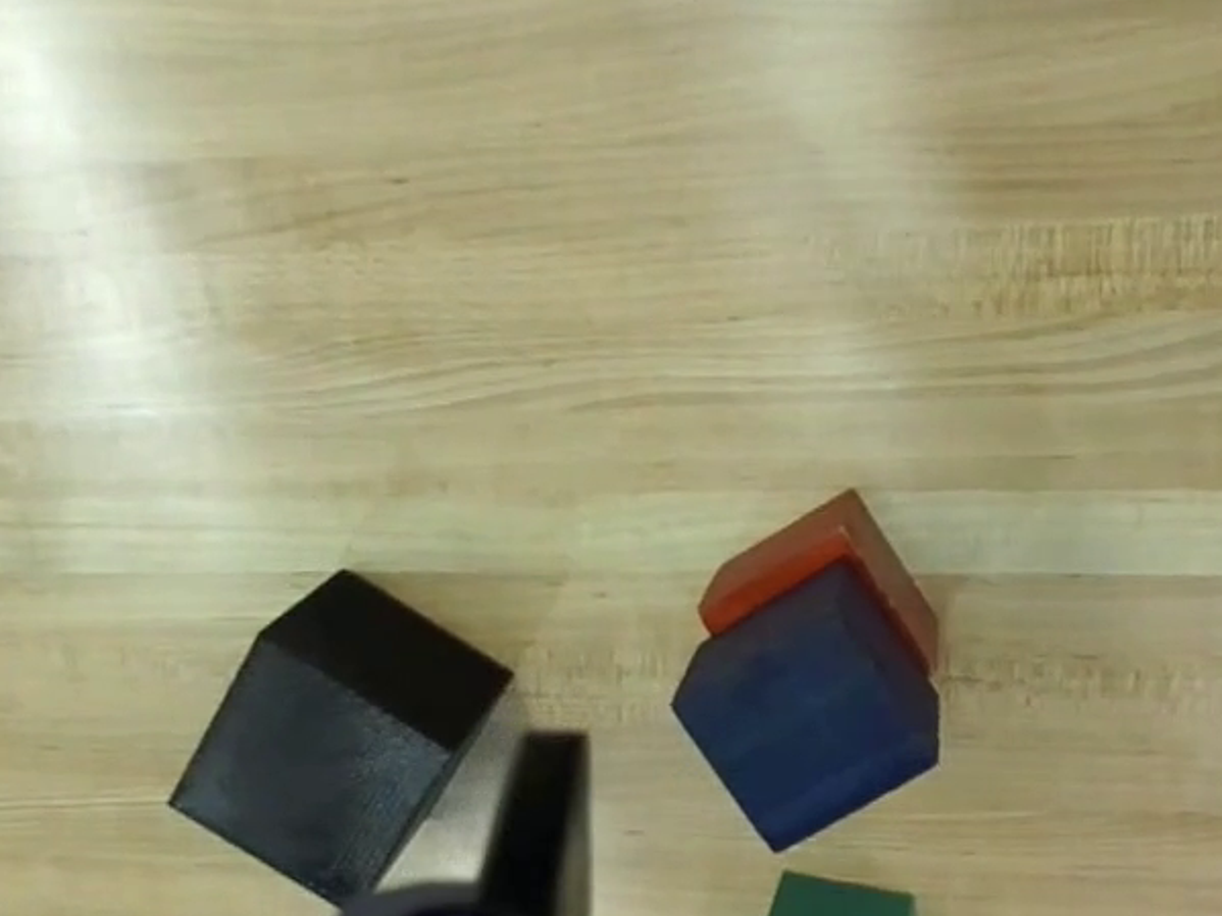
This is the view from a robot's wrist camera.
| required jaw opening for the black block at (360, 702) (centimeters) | 6.6 |
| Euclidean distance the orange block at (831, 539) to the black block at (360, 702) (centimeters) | 14.2 |
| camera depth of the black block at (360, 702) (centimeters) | 42.7 |
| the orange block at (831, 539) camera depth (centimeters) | 41.7 |
